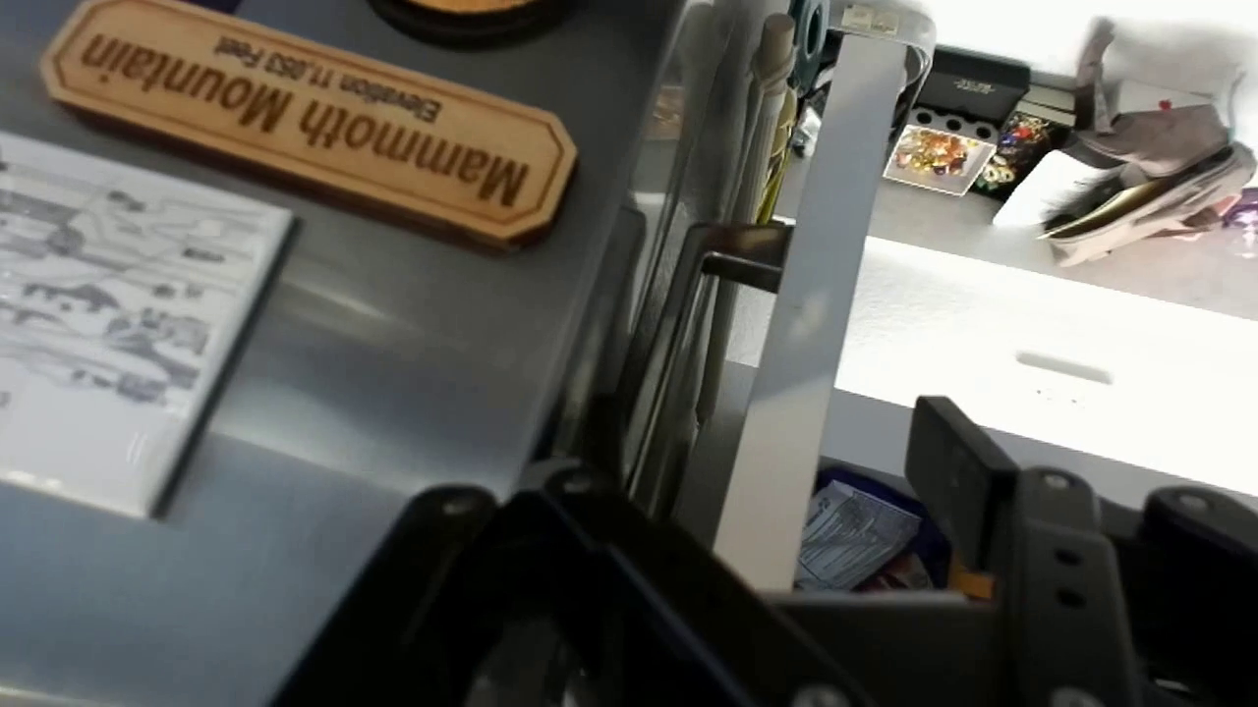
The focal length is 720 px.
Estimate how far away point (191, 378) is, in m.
0.136
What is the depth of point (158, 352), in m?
0.137
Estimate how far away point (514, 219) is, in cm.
14.5
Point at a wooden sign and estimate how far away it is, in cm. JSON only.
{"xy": [314, 124], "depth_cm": 15.1}
